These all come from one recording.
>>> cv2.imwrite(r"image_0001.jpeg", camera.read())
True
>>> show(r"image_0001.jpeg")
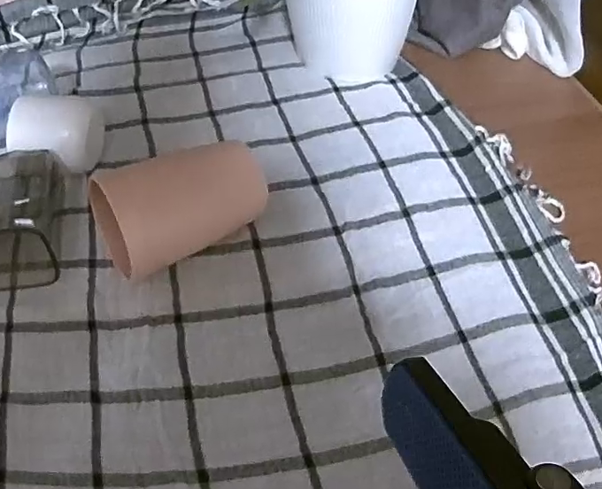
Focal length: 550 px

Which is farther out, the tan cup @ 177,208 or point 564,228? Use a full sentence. Seen from the camera, of the tan cup @ 177,208 and point 564,228 the further one is point 564,228.
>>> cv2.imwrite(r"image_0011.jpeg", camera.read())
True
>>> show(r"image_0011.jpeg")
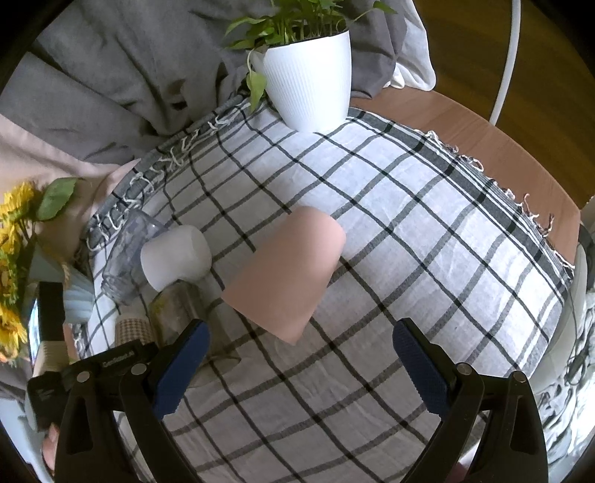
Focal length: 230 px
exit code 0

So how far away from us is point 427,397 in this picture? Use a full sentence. Relative to the camera, point 427,397 sits at a depth of 2.6 in.
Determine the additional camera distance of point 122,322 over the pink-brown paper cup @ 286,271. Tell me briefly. Depth-wise, point 122,322 exceeds the pink-brown paper cup @ 286,271 by 1.2 in.
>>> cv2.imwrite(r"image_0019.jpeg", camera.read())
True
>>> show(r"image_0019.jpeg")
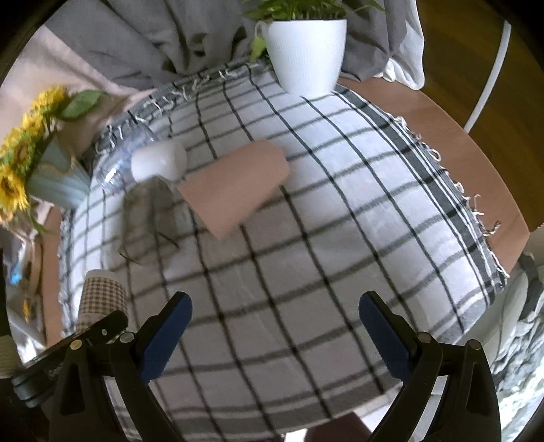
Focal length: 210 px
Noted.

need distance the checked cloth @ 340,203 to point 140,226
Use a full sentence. In the real scene, the checked cloth @ 340,203 and point 140,226 are separated by 8.8 in, point to point.
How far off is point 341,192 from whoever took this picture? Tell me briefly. The camera depth at point 341,192 is 9.2 in.
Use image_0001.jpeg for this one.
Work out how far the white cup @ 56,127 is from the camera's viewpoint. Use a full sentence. Judging by eye, the white cup @ 56,127 is 14.7 in from the camera.
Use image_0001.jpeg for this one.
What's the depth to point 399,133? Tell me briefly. In camera coordinates, point 399,133 has a depth of 18.4 in.
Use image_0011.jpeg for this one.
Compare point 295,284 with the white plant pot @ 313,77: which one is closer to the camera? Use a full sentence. Measured from the camera, the closer of point 295,284 and the white plant pot @ 313,77 is point 295,284.
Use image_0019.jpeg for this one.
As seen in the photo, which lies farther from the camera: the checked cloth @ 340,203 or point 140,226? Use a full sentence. Ranking the checked cloth @ 340,203 and point 140,226 by depth, the farther comes out as the checked cloth @ 340,203.
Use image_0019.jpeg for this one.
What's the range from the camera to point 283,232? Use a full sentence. From where the picture was taken, point 283,232 is about 8.9 in away.
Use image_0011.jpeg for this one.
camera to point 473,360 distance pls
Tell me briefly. The depth of point 473,360 is 6.2 in.
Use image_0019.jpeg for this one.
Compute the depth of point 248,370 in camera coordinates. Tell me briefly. In camera coordinates, point 248,370 has a depth of 7.0 in.
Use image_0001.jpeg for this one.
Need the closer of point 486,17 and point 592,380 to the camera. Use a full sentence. When point 486,17 and point 592,380 are compared by distance to the camera, the closer is point 592,380.
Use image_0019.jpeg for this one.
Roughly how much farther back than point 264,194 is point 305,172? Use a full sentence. The depth of point 305,172 exceeds that of point 264,194 by 1.6 in.
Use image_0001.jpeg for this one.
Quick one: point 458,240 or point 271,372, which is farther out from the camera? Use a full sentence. Comparing point 271,372 with point 458,240, the object at greater depth is point 458,240.
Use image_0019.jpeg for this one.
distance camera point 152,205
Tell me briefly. The depth of point 152,205 is 7.9 in.
